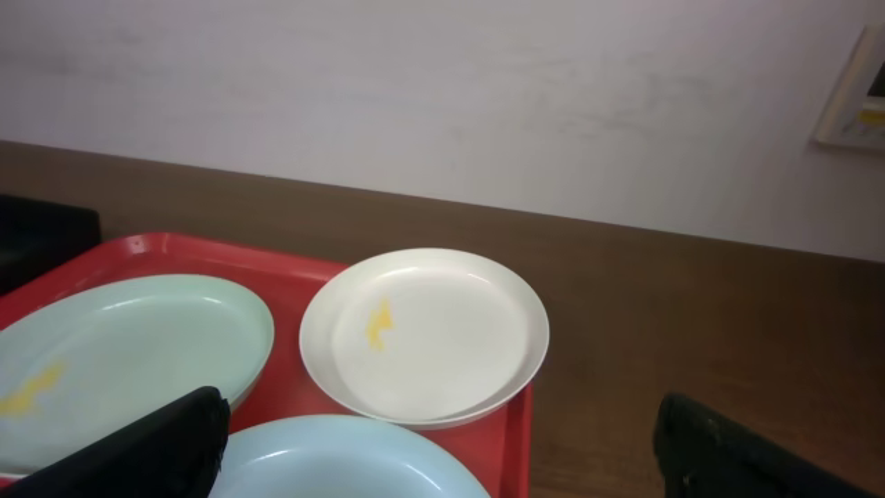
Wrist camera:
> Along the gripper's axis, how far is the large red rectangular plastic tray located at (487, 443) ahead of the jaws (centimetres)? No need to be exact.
13 centimetres.
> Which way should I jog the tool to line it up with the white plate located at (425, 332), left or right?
Left.
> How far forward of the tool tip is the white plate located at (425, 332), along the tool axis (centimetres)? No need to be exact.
23 centimetres.
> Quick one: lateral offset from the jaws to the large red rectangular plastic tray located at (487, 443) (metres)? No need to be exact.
Right by 0.03 metres.
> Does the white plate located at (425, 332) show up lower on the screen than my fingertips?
No.
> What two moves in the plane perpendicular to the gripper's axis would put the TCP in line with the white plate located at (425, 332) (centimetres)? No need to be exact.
Left by 1 centimetre / down by 14 centimetres.
